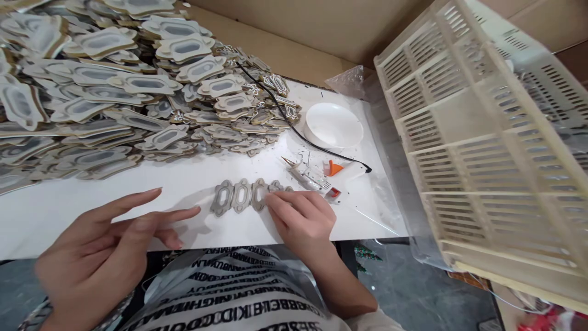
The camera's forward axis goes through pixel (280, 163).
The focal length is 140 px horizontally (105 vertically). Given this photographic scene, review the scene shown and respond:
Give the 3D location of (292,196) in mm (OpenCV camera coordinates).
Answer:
(14, 51, 169)

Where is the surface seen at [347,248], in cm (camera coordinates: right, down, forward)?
(16.9, 28.6, 36.7)

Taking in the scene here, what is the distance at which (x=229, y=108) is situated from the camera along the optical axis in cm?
17.6

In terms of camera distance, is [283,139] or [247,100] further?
[283,139]

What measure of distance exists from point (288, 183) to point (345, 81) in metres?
0.362

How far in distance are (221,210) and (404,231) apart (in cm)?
33.5

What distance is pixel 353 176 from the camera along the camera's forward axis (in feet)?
0.832

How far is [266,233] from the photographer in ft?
0.664

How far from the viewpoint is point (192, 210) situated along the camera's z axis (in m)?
0.137

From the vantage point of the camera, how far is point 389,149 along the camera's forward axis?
335 mm

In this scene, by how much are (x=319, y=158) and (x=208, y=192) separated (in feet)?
0.656

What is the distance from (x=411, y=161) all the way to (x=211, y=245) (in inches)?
14.27

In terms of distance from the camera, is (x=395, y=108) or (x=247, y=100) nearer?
(x=247, y=100)

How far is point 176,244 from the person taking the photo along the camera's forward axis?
0.447 feet

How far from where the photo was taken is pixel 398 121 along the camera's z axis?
285 mm

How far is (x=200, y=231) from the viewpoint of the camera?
182 mm

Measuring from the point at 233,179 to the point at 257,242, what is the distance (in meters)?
0.120

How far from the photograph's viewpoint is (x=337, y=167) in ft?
0.841

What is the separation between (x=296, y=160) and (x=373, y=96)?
0.315m

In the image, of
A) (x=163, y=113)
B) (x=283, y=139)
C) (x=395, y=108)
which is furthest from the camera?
(x=395, y=108)

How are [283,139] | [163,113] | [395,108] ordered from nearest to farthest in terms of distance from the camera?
[163,113] → [283,139] → [395,108]

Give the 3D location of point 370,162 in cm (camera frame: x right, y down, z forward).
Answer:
(19.1, -0.5, 30.7)
